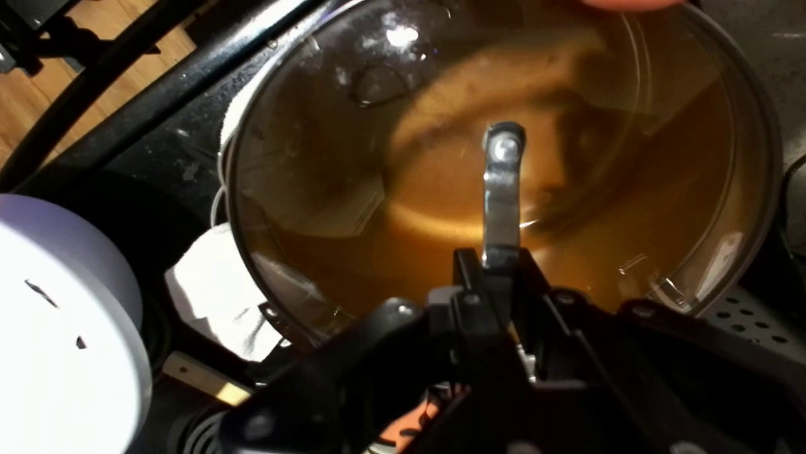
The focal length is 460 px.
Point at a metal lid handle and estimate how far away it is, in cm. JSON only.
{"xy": [501, 190], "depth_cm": 16.0}
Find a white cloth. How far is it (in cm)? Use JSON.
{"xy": [217, 286], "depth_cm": 38.3}
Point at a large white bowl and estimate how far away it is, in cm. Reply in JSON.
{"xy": [57, 341], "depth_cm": 46.6}
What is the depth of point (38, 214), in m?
0.345
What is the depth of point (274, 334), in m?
0.434
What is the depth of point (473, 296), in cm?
12.8
